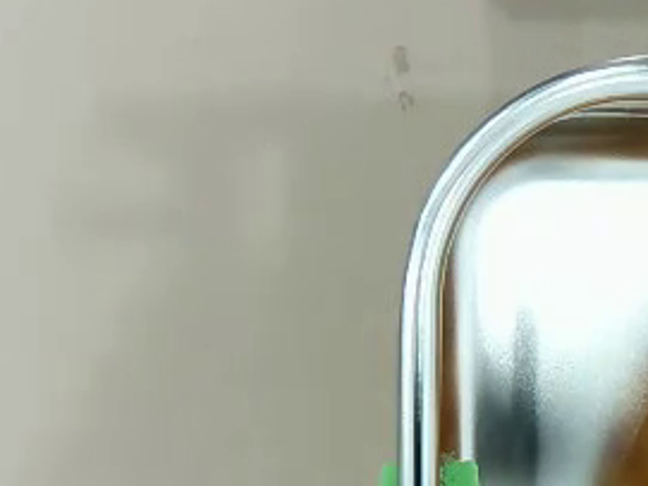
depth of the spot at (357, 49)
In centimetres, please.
29.8 cm
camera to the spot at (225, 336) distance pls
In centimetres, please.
30.8 cm
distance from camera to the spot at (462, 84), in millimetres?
295 mm
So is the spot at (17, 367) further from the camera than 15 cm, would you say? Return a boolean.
True
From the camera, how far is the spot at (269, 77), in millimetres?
302 mm
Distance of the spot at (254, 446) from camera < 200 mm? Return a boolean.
False
